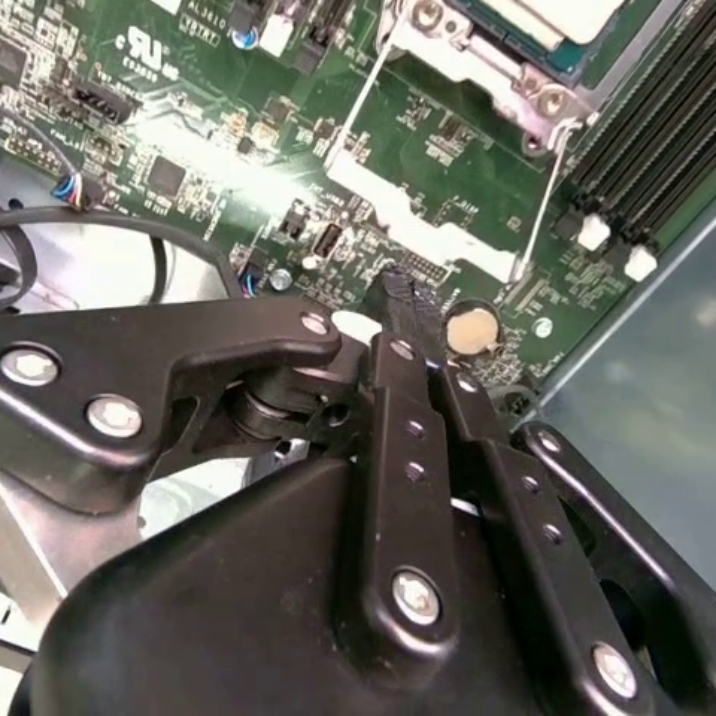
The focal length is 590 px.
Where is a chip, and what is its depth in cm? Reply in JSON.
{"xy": [5, 63], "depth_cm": 18.6}
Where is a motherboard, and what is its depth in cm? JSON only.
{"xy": [516, 152], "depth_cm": 19.4}
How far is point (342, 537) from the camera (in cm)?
7.4
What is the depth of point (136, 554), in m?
0.060
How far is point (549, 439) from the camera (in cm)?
12.3
